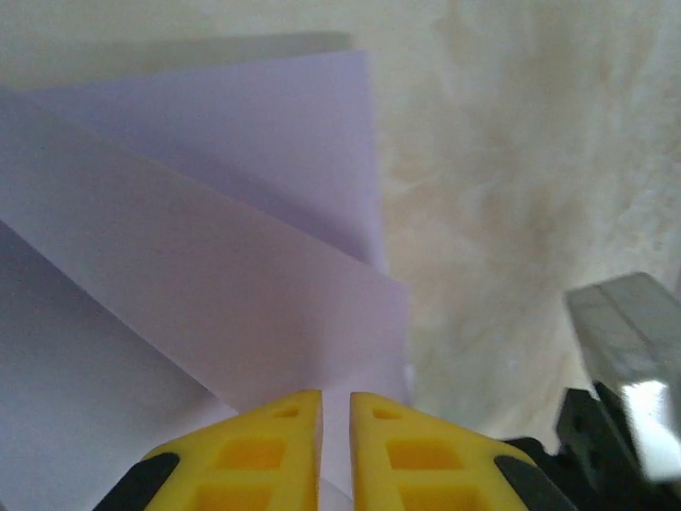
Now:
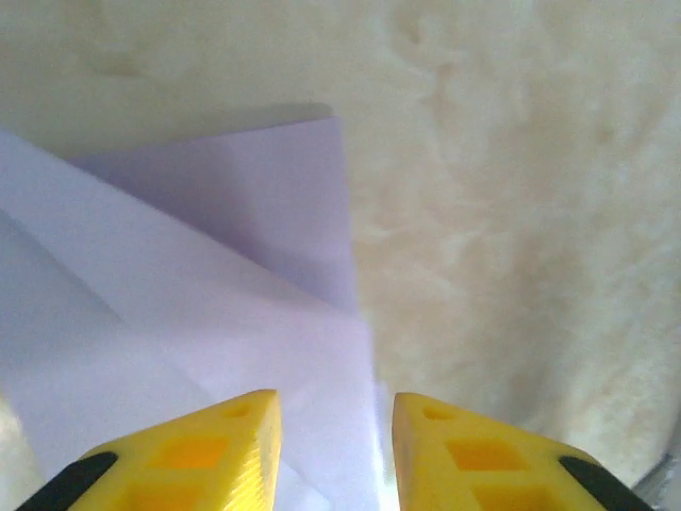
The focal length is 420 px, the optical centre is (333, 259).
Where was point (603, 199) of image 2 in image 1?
[601, 142]
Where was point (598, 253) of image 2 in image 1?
[597, 201]
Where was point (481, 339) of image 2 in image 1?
[499, 301]
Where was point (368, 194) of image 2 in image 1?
[384, 140]
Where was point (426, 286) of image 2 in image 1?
[446, 248]
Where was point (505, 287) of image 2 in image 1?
[520, 243]
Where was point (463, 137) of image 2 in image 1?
[476, 71]
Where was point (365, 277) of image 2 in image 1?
[386, 241]
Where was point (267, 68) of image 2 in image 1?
out of view
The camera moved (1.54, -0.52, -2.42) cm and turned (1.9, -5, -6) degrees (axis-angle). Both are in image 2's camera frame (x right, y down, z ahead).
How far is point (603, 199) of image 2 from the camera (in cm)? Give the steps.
Same point in image 1: (601, 142)
Lens distortion: small
Corrected for the turn = (601, 142) rotated by (-1.9, 5, 6) degrees = (664, 182)
Parallax in x = 664 - 603 = 61 px
Pixels from centre = 664 - 333 = 331 px
Depth = (focal length * move right - pixels from centre * move ahead) / parallax = (420 * 1.54 - 331 * (-2.42)) / 61 = (646.8 - (-801.02)) / 61 = 1447.82 / 61 = 23.7 cm
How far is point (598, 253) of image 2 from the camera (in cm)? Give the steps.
Same point in image 1: (597, 201)
Lens distortion: small
Corrected for the turn = (597, 201) rotated by (-1.9, 5, 6) degrees = (655, 243)
Parallax in x = 655 - 598 = 57 px
Pixels from centre = 655 - 333 = 322 px
Depth = (focal length * move right - pixels from centre * move ahead) / parallax = (420 * 1.54 - 322 * (-2.42)) / 57 = (646.8 - (-779.24)) / 57 = 1426.04 / 57 = 25.0 cm
